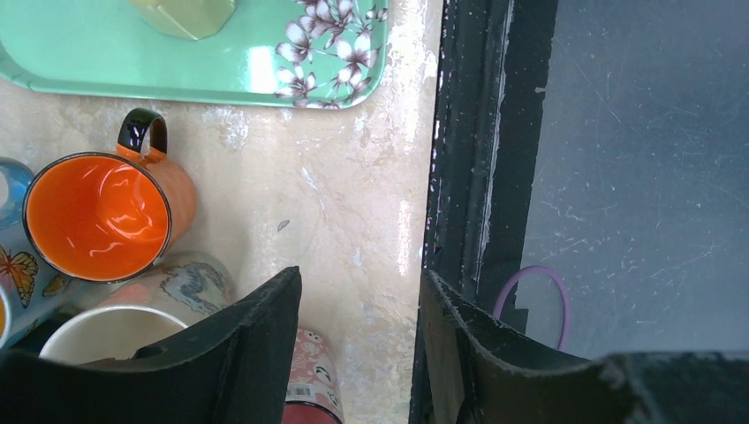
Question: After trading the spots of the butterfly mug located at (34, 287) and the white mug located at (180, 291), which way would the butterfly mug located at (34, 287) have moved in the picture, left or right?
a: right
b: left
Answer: a

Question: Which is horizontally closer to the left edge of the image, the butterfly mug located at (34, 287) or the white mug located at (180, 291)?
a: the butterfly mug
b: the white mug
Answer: a

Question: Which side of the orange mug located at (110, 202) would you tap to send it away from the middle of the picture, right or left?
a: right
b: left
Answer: a

